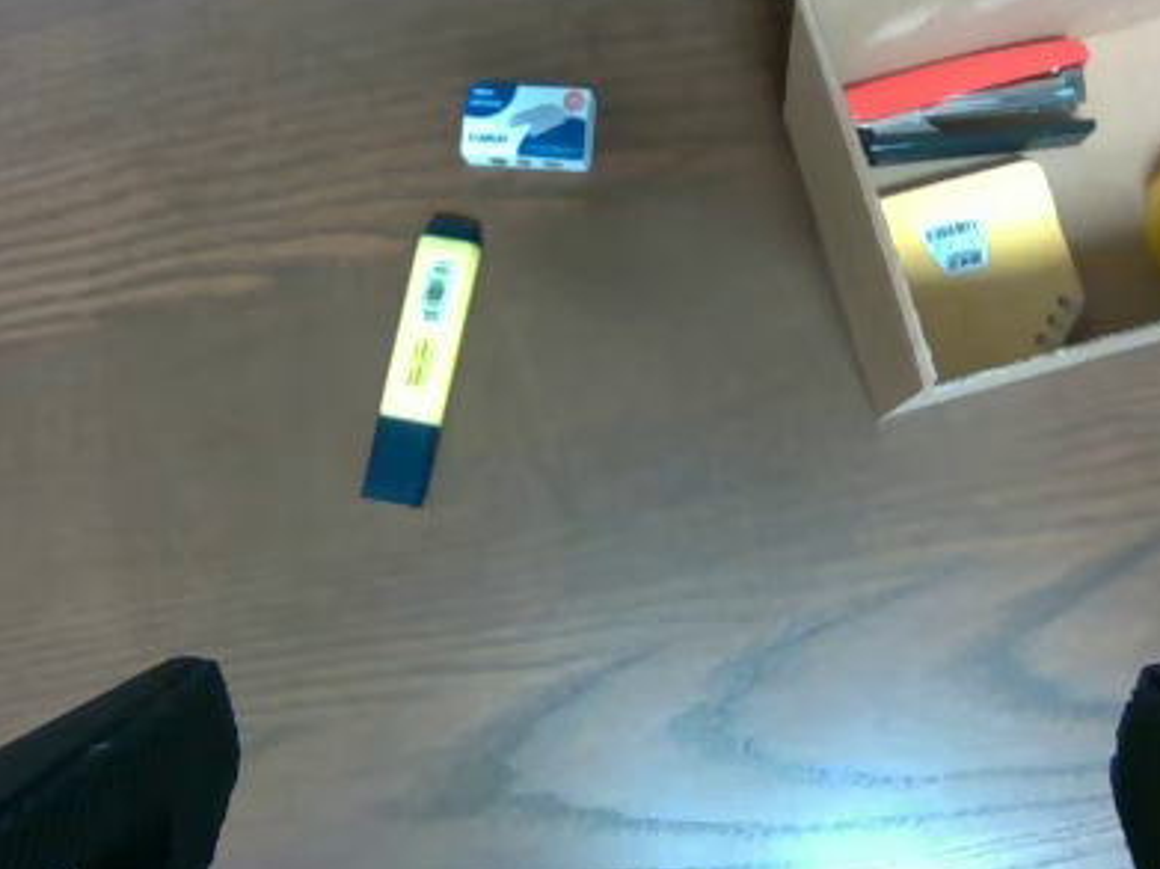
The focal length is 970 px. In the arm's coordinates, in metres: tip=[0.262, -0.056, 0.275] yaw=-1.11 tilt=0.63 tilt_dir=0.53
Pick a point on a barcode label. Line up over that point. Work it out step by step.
Barcode label: at (950, 238)
Where the gripper would land: (701, 585)
Offset right in the image ≈ 0.097 m
Offset up in the image ≈ 0.133 m
Image right, in the arm's axes = (cos(yaw), sin(yaw)) = (cos(-1.11), sin(-1.11)) = (0.445, -0.896)
Image up, in the arm's axes = (-sin(yaw), cos(yaw)) = (0.896, 0.445)
Move = offset right × image right + offset up × image up = 0.097 × (0.445, -0.896) + 0.133 × (0.896, 0.445) = (0.162, -0.028) m
Goal = tip + move = (0.262, -0.056) + (0.162, -0.028) = (0.424, -0.084) m
Distance to move = √(0.162² + (-0.028)²) = 0.164 m
Lined up to begin with (within 0.02 m)? 0.164 ≥ 0.02, so no
